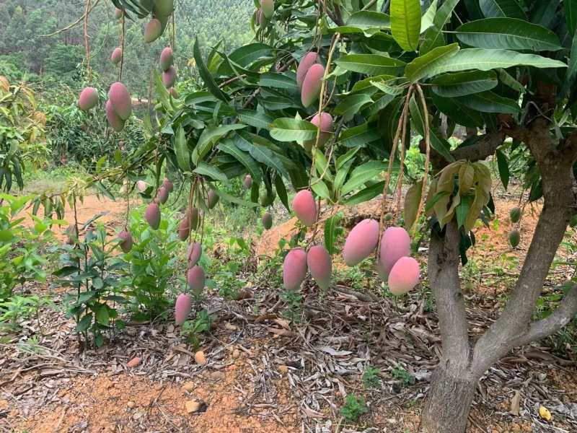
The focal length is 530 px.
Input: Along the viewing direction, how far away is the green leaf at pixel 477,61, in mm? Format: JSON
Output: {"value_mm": 905}
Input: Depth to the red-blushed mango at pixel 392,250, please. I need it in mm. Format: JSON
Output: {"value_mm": 962}
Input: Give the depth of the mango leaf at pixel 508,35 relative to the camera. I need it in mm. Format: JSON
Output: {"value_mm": 1050}
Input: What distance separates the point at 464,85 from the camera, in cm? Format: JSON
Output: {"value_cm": 104.0}
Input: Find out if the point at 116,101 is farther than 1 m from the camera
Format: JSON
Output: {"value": true}
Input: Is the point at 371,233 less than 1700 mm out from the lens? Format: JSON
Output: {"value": true}
